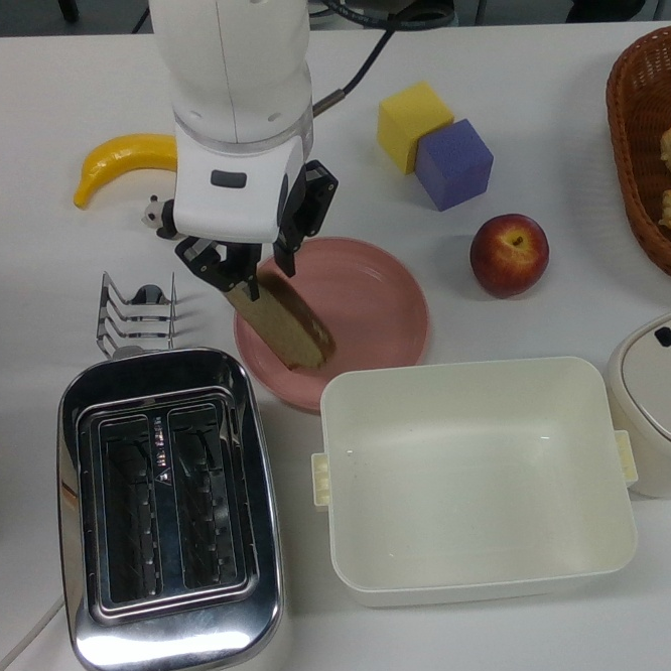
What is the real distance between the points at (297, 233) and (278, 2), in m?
0.258
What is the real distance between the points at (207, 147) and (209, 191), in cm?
2.8
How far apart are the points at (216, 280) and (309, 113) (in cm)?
17.3
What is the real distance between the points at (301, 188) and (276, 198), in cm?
8.7
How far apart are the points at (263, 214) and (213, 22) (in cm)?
12.2
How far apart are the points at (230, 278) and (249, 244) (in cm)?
4.0
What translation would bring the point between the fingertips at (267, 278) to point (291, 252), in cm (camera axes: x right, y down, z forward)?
2.3, -1.9, -3.0
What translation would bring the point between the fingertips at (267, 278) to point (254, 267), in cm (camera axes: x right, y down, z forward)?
-0.4, -0.4, -5.5
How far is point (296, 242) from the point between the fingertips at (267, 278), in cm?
5.6
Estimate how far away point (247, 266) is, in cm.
69.4
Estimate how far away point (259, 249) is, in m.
0.685
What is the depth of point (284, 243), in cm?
73.0
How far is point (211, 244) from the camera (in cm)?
65.8
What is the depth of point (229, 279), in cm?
69.9
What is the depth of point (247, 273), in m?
0.711
